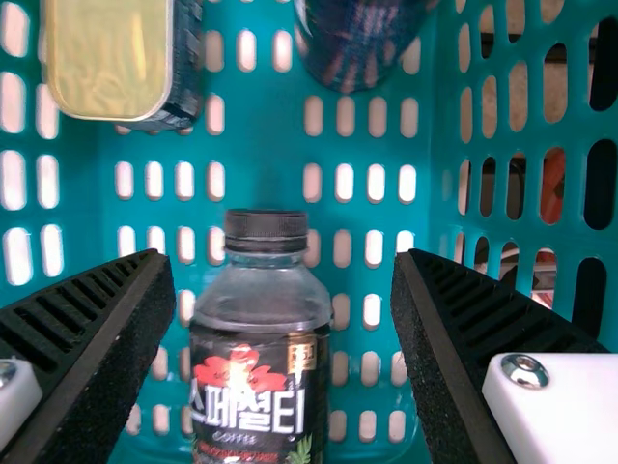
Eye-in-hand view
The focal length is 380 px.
What is the distance between the camera and the surface at (182,21), in centimetres? Leave out the unit.
17.5
checking depth order, the surface at (124,118) or the surface at (371,305) nearer the camera?
surface at (124,118)
Tell me the distance from the camera to the surface at (488,53). [centimetres] Leave out the unit.
16.3
Depth reading at the surface at (450,242), in centimetres? Leave out the unit.
19.3
